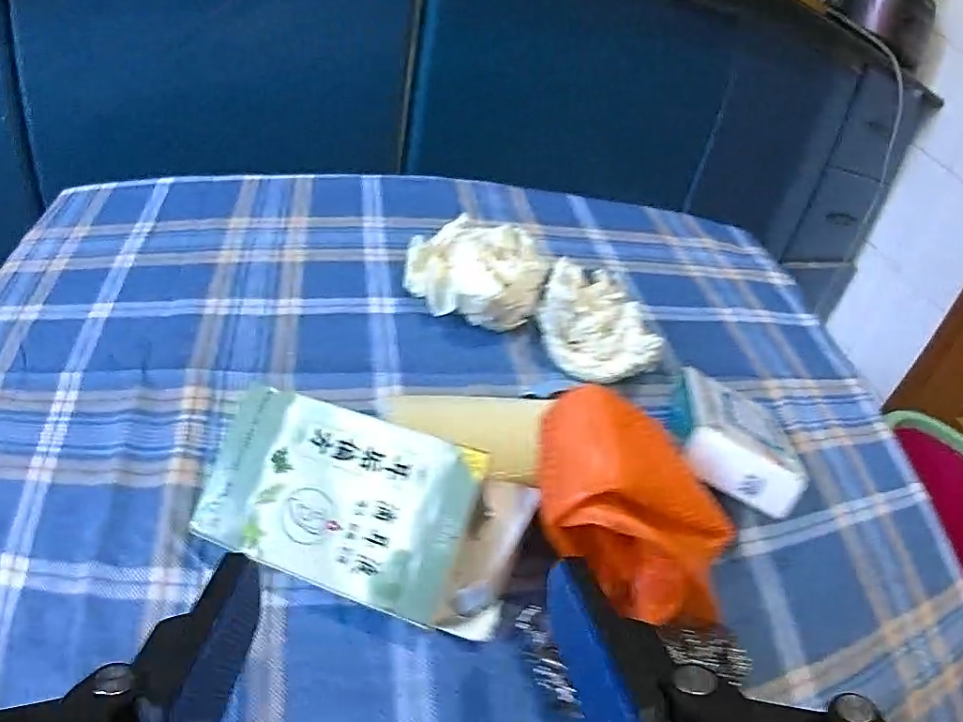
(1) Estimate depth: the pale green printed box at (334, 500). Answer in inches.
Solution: 7.0 inches.
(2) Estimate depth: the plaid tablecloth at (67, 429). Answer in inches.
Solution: 8.9 inches.
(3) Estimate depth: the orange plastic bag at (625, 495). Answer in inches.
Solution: 6.1 inches.
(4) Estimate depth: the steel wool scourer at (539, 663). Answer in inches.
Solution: 6.6 inches.
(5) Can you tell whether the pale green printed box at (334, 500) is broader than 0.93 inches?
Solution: Yes.
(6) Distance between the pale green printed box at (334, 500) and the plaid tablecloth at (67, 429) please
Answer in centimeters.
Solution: 13.9 centimeters.
